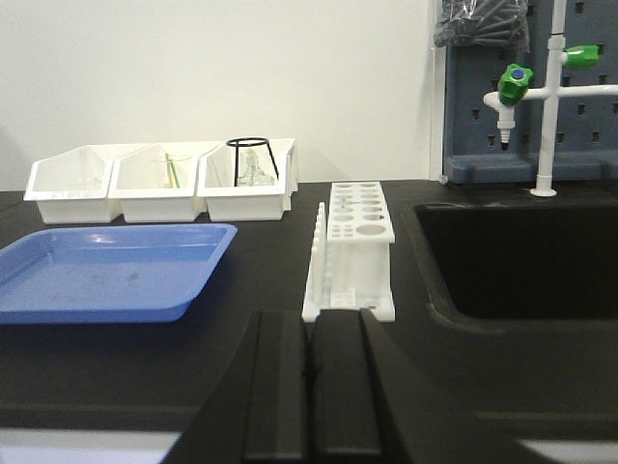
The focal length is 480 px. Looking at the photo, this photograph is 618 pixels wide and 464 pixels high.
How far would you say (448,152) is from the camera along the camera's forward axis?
1.012 metres

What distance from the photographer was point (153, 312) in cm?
50.5

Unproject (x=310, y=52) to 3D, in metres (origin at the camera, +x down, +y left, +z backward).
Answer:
(-0.352, -0.005, -1.008)

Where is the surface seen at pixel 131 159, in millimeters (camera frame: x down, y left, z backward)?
(-113, 333, -905)

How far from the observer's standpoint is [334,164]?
1.076 m

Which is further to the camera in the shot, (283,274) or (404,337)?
(283,274)

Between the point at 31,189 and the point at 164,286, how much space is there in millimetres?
428

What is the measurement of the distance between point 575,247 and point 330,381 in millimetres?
891

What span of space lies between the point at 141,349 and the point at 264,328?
0.415 m

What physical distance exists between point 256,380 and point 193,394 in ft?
1.161

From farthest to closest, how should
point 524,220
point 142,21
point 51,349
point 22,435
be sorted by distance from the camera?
point 142,21 > point 524,220 > point 51,349 > point 22,435

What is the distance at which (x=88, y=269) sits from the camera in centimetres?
67.6

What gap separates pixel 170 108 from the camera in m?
1.073

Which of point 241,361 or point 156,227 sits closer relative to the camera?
point 241,361

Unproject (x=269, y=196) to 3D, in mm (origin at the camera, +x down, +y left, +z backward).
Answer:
(-39, 66, -820)

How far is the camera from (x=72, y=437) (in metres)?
0.419

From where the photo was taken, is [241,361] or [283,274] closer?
[241,361]

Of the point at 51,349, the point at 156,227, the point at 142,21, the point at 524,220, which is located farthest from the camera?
the point at 142,21

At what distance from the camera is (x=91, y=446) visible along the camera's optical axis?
0.420 meters

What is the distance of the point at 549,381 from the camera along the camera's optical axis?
1.322ft

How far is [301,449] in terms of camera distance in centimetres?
7.4

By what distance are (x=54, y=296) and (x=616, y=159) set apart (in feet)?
3.275

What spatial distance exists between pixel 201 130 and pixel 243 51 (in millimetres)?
199
